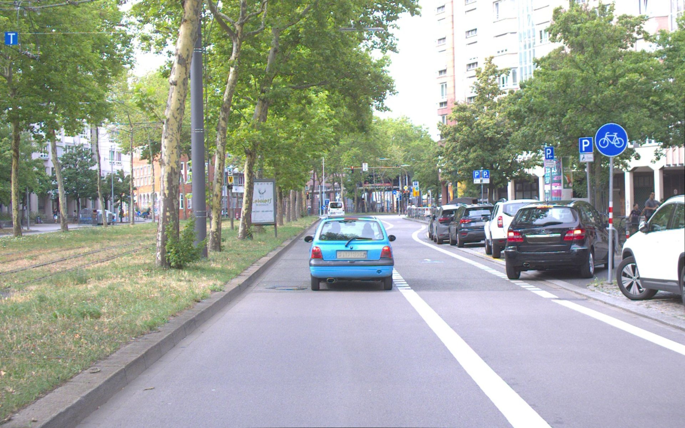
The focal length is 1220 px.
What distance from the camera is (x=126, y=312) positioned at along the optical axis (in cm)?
1561

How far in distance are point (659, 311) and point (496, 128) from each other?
170ft

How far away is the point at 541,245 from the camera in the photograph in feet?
81.0

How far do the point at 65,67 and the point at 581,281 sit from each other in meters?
42.4

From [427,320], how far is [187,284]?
5840 mm

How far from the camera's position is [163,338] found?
41.9 ft

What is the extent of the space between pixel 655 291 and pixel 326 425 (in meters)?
11.8

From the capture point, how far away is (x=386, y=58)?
56.6 m

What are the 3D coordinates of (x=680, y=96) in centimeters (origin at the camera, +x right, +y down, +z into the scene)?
(1144, -377, 4115)

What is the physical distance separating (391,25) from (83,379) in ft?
129

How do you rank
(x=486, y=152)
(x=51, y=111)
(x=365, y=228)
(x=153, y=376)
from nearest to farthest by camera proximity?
(x=153, y=376), (x=365, y=228), (x=51, y=111), (x=486, y=152)

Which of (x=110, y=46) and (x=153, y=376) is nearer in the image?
(x=153, y=376)

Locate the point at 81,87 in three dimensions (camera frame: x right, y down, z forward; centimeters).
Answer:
(-1254, -587, 5933)

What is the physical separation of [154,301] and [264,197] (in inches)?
1123

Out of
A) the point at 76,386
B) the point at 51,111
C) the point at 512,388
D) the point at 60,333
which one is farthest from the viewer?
the point at 51,111

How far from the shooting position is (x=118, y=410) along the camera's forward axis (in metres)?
9.04

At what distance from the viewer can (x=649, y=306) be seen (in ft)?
59.5

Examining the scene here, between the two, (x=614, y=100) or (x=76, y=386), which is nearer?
(x=76, y=386)

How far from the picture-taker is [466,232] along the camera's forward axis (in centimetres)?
4373

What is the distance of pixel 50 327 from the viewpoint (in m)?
13.3

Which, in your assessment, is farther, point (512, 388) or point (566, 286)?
point (566, 286)

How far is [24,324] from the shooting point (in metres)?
14.0

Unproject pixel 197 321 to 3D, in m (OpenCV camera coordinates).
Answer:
(-1.73, 1.34, 14.76)
